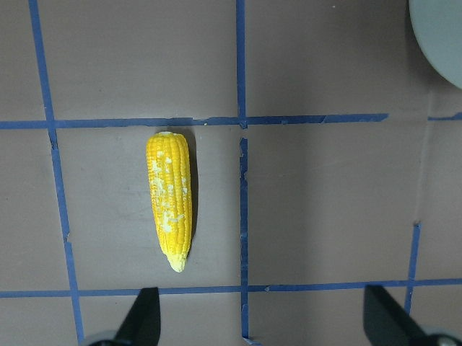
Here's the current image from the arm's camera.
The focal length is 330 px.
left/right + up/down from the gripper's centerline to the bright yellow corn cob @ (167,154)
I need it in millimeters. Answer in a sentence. 88 millimetres to the left and 55 millimetres up should do it.
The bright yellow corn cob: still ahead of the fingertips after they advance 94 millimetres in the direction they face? Yes.
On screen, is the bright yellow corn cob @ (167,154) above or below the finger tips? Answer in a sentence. In the image, the bright yellow corn cob @ (167,154) is above the finger tips.
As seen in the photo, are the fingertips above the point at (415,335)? Yes.
